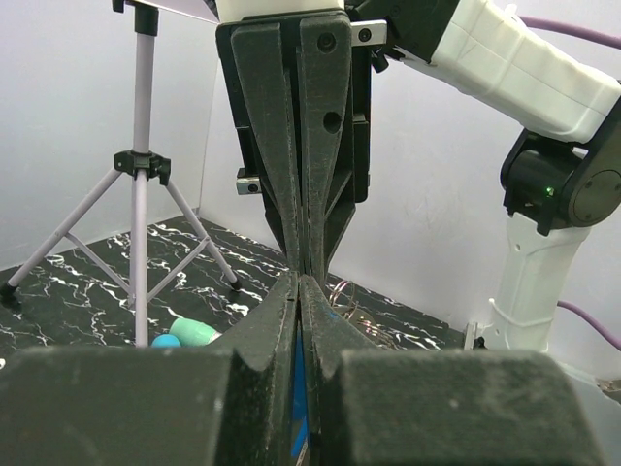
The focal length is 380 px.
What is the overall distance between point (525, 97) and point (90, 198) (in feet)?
1.68

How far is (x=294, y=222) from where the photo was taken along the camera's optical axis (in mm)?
166

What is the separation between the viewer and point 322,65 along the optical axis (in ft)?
0.53

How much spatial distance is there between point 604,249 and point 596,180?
428mm

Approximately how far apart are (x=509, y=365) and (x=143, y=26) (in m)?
0.49

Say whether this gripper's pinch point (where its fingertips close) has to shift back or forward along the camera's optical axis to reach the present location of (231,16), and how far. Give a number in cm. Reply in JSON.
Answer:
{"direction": "forward", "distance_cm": 1.8}

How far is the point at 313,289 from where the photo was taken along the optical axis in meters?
0.12

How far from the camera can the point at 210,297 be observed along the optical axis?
69.5cm

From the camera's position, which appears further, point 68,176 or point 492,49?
point 68,176

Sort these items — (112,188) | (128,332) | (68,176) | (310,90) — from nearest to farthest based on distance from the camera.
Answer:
(310,90) → (128,332) → (68,176) → (112,188)

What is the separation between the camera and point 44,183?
0.65 meters

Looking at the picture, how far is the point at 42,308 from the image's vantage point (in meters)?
0.57

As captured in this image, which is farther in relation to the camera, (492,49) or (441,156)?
(441,156)

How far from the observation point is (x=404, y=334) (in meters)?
0.72

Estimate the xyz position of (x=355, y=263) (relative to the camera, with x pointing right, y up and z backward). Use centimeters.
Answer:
(12.0, -6.3, -87.5)

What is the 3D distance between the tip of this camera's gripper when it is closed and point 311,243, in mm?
23

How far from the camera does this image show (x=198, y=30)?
829mm

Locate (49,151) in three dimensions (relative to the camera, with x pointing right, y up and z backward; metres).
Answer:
(-0.431, 0.143, -0.639)

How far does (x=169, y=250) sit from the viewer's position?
32.24 inches

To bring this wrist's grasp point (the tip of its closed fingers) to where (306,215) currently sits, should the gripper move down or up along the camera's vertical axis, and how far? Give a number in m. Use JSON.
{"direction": "up", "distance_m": 0.027}

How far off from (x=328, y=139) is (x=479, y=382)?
147mm

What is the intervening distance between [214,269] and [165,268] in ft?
0.32

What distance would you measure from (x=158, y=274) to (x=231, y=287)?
14.1 cm

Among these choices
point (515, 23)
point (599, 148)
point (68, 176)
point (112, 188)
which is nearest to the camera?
point (515, 23)

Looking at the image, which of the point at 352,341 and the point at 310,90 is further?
the point at 310,90

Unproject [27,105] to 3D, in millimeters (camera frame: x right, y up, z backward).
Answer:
(-429, 203, -584)

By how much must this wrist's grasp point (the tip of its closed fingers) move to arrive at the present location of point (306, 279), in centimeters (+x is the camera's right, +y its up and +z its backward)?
(0.3, 0.3, 1.5)
